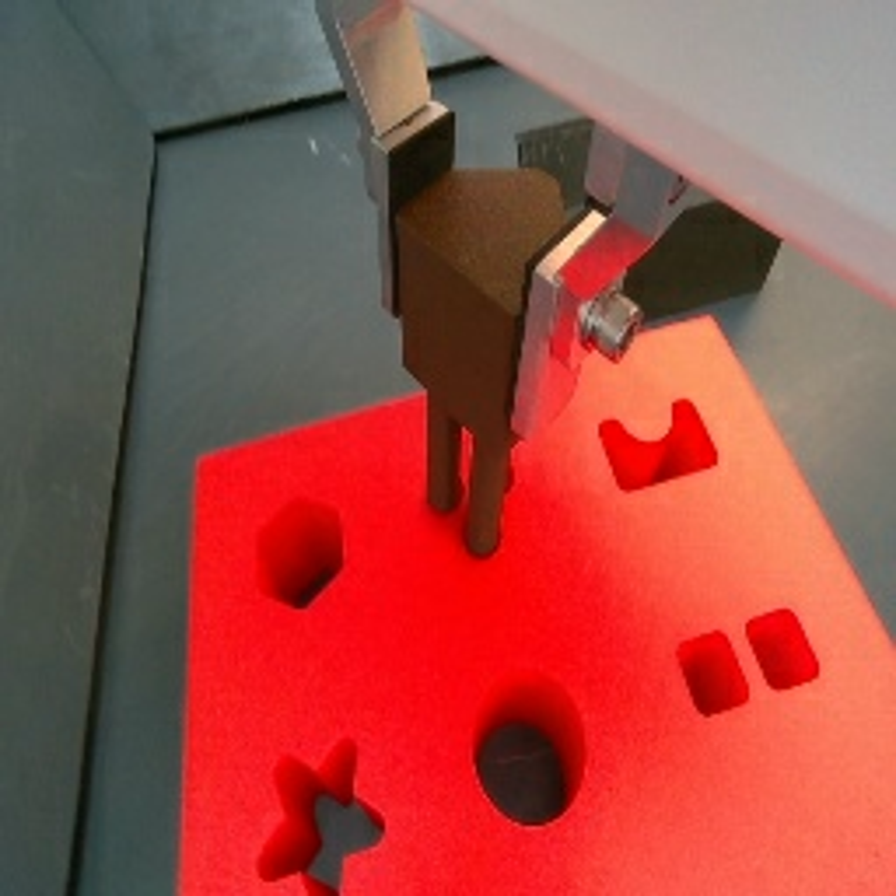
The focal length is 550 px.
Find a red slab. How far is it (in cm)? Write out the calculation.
Position in the image: (712, 677)
Opposite edges: (194, 609), (869, 609)
Apparent size = 869 - 194 = 675 px
Actual size: about 23.4 cm
Distance from the camera = focal length * actual size / apparent size = 550 * 23.4 / 675 = 19.1 cm
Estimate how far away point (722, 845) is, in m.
0.155
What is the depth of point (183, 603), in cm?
25.2
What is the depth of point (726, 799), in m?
0.160
